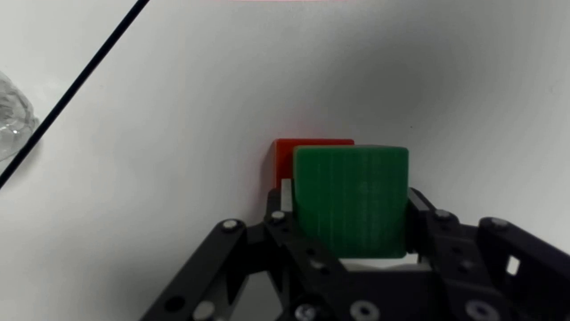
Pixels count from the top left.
From the look of it, point (209, 225) is 0.240 m from the camera.
The depth of point (311, 282) is 0.082 m.
Looking through the camera, point (135, 224) is about 0.236 m away.
The camera depth at point (390, 89) is 0.241 m.
Out of point (382, 279) and point (535, 43), closest to the camera is point (382, 279).
